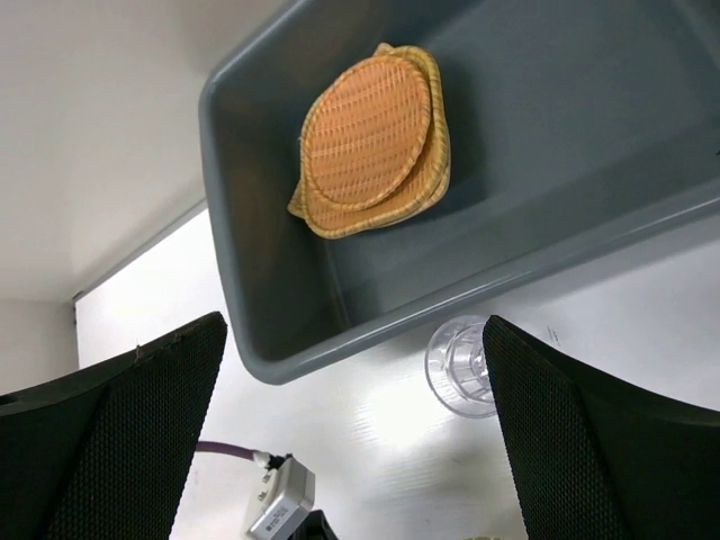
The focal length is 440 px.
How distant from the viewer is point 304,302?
0.51 meters

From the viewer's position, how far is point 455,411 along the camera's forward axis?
0.45 meters

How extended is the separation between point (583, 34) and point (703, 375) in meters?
0.33

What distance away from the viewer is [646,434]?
61 millimetres

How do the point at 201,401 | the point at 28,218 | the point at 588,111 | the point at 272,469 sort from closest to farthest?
the point at 201,401, the point at 272,469, the point at 588,111, the point at 28,218

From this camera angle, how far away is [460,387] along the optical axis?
0.45 metres

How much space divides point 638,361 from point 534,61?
0.31m

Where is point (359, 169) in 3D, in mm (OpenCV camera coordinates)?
(-12, -109, 495)

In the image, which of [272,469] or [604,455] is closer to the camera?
[604,455]

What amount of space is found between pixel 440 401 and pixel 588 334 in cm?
15.9

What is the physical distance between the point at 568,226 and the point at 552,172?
57mm

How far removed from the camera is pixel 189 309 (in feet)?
2.33

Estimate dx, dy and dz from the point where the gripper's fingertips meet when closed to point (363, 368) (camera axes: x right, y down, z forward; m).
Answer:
(-0.001, 0.100, 0.371)

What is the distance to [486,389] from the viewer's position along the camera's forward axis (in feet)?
1.45

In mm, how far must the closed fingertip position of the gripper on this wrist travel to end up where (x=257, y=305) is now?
323

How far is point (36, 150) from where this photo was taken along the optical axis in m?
0.55

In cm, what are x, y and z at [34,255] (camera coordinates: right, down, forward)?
(-58.5, -1.9, 76.1)

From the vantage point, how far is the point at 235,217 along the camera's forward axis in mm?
480

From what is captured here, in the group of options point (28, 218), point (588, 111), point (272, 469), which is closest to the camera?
point (272, 469)

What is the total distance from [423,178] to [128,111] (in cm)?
37.4

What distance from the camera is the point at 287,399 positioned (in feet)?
1.88

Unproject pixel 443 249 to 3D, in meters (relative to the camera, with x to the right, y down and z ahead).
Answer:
(0.081, -0.019, 0.483)

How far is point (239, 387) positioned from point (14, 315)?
0.60 m

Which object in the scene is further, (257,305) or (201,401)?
(257,305)

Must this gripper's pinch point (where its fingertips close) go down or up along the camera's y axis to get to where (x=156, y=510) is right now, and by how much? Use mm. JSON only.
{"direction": "down", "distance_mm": 39}

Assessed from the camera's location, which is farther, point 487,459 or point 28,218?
point 28,218

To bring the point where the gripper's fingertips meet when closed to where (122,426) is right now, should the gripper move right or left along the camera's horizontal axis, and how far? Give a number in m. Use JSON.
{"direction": "left", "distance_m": 0.045}
